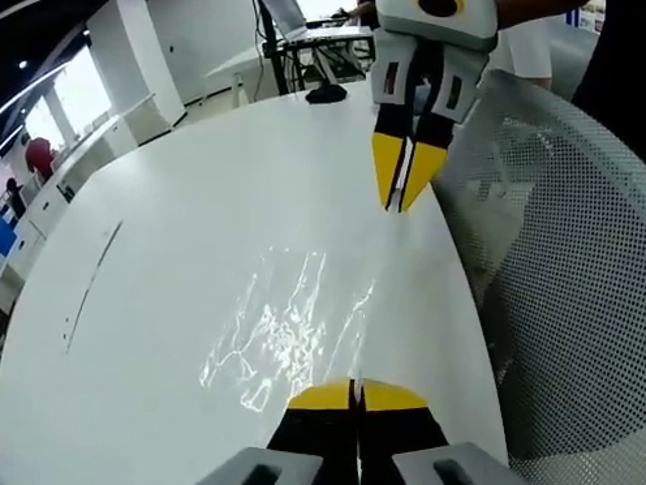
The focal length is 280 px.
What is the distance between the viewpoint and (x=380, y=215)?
0.314m

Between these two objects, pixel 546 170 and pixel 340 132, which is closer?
pixel 546 170

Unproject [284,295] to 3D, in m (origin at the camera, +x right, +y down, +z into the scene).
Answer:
(-0.039, 0.052, 0.271)

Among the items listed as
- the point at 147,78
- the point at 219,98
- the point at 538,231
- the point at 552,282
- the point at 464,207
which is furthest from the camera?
the point at 219,98

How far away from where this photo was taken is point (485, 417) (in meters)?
0.152

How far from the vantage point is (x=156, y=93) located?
3.128 meters

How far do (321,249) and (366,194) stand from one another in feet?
0.323

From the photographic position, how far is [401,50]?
15.0 centimetres

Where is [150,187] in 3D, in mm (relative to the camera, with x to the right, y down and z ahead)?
(-399, -128, 535)

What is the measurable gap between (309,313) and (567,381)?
0.779 ft

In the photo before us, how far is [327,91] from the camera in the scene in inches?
23.79

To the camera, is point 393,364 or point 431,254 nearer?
point 393,364

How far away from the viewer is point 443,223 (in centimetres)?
28.6

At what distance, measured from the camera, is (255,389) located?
212 millimetres

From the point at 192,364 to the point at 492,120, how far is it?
0.404 meters

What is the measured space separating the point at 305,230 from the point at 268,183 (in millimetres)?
129

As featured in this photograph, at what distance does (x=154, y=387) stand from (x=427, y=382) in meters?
0.273

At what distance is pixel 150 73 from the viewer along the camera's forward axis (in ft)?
9.534

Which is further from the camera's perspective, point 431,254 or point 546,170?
point 431,254

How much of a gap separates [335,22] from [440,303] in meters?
1.618

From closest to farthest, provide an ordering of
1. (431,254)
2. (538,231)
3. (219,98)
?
(538,231), (431,254), (219,98)

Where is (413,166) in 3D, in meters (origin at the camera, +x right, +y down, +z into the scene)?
(0.056, -0.049, 0.163)

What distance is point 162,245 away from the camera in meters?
0.375
